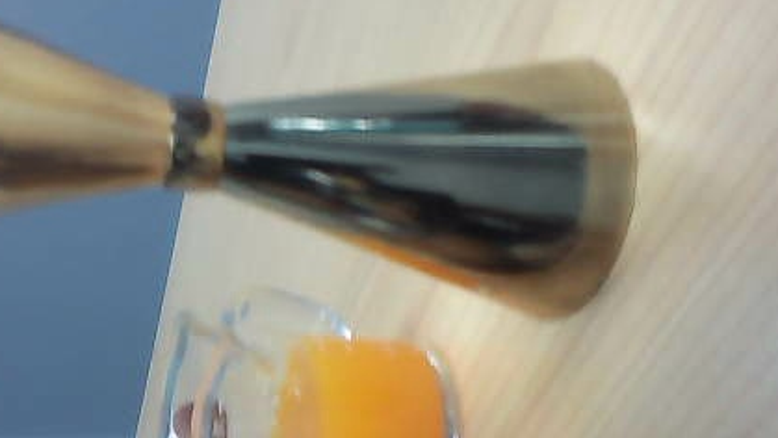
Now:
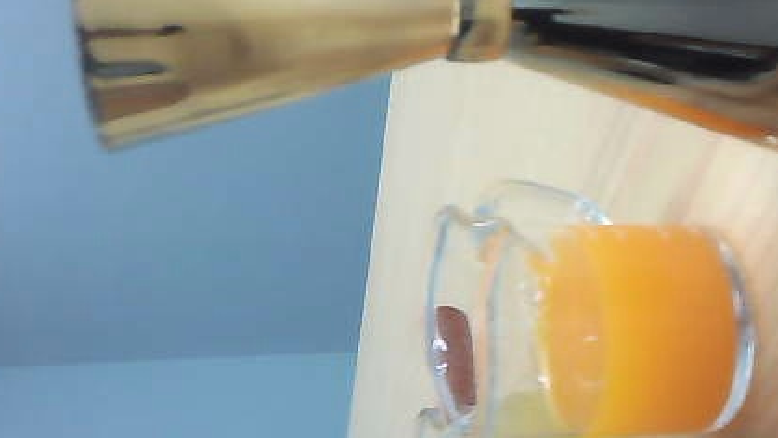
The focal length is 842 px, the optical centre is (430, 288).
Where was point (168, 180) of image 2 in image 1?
out of view
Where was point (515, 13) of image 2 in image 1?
[228, 153]
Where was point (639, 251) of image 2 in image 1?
[365, 364]
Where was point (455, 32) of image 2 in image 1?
[170, 163]
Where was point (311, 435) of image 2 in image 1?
out of view
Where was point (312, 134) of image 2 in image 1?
[114, 207]
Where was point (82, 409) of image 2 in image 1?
out of view
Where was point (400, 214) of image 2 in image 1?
[185, 301]
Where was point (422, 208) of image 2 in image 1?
[205, 298]
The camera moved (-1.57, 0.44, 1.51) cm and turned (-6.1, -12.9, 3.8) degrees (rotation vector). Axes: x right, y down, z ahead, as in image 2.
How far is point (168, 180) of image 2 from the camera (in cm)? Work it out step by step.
In image 1: out of view, so can't triangulate
Depth: about 223.9 cm
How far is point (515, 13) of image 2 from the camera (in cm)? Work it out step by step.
In image 1: (228, 153)
Lens distortion: small
Corrected for the turn = (228, 153) rotated by (6.1, 12.9, -3.8) degrees = (408, 72)
Disparity in x = 408 - 515 = -107 px
Pixels from centre = 408 - 430 = -22 px
Depth = (focal length * move right - pixels from centre * move ahead) / disparity = (842 * (-1.57) - (-22) * 1.51) / (-107) = (-1321.94 - (-33.22)) / (-107) = -1288.72 / (-107) = 12.0 cm
